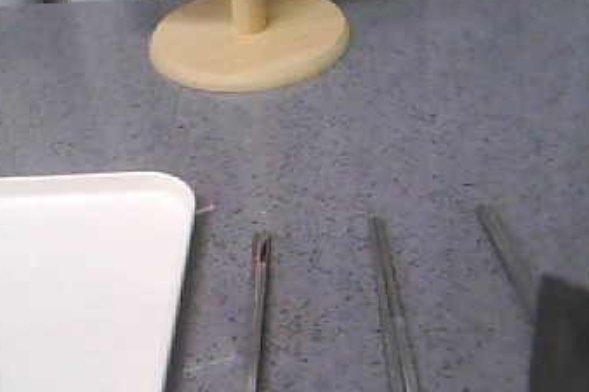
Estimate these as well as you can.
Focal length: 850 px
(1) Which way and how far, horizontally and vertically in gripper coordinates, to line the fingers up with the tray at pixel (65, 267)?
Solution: 3.9 in left and 5.8 in down
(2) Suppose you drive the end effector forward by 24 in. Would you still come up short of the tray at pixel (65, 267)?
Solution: nope
